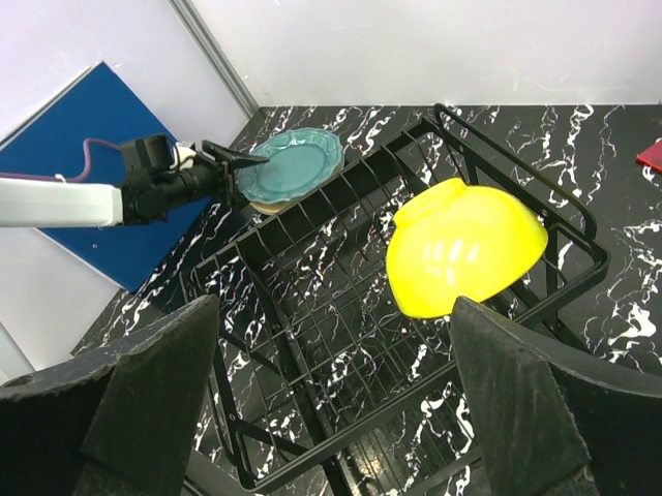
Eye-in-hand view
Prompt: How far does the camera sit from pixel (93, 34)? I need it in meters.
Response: 0.715 meters.

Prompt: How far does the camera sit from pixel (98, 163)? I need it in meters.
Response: 0.663 meters.

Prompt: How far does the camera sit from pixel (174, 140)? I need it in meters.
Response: 0.808 meters.

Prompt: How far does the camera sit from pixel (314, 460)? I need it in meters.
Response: 0.250 meters.

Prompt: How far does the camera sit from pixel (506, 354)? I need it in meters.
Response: 0.100 meters.

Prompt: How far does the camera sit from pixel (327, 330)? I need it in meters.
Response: 0.576 meters.

